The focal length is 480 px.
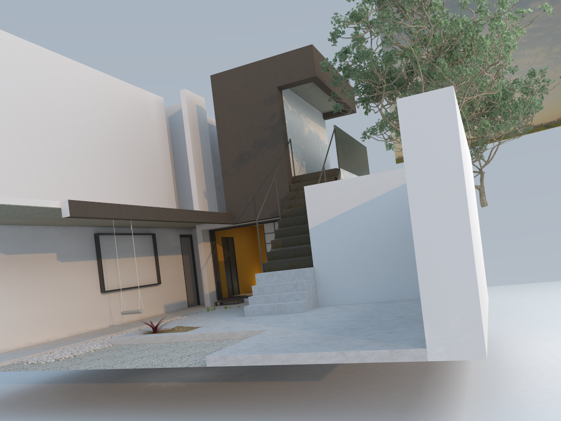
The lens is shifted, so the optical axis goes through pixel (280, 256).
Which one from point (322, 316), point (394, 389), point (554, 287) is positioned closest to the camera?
point (394, 389)

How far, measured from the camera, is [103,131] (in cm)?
1102

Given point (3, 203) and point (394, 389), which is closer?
point (394, 389)

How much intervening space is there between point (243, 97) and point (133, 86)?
2.85 metres

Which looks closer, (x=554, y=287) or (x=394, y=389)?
(x=394, y=389)

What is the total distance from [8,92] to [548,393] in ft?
31.9

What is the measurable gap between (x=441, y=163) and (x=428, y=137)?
26cm

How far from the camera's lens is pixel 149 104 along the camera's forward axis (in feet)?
41.6

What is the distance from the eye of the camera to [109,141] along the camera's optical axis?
11.2 metres

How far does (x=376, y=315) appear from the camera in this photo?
6.83m

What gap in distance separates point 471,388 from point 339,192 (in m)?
4.35

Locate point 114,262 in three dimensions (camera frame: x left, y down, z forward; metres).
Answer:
(3.72, 0.15, 10.82)

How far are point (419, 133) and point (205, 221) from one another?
722 cm

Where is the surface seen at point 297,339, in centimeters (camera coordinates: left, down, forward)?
(-20, 97, 565)

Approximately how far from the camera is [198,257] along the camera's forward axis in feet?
45.3

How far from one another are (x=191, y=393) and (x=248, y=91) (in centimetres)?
774

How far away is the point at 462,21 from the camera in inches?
385

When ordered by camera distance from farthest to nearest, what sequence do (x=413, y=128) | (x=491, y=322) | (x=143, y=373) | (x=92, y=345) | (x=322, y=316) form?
1. (x=491, y=322)
2. (x=143, y=373)
3. (x=92, y=345)
4. (x=322, y=316)
5. (x=413, y=128)

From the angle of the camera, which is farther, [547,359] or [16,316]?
[16,316]

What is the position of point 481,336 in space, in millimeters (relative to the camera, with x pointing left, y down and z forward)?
(-1718, 683, 4128)

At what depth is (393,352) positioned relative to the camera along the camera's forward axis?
4433mm

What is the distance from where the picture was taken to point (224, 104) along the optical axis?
12000mm

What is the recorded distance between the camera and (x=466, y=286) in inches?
164
